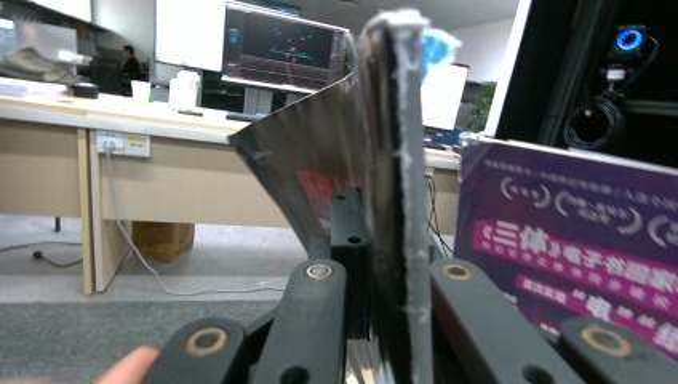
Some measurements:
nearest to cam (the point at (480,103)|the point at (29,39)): the point at (29,39)
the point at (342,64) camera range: 6 feet
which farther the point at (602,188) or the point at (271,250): the point at (271,250)
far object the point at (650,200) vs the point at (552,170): the point at (552,170)
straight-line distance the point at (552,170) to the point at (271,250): 6 feet
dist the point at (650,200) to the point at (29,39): 16 feet
